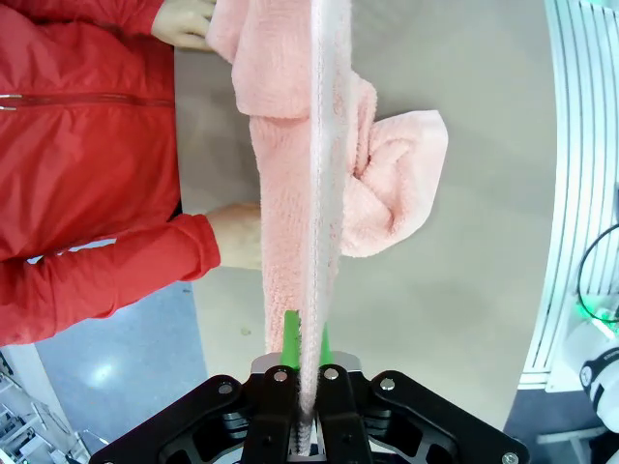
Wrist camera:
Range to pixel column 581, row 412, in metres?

Roughly 1.491 metres.

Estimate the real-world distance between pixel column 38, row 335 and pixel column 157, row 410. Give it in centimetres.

About 216.9 centimetres apart.

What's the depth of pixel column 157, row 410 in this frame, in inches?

The depth is 81.9 inches.

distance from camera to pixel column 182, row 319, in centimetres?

178.1 centimetres or so.

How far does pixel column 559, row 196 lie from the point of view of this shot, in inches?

The depth is 21.0 inches.

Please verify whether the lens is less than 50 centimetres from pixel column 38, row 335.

yes

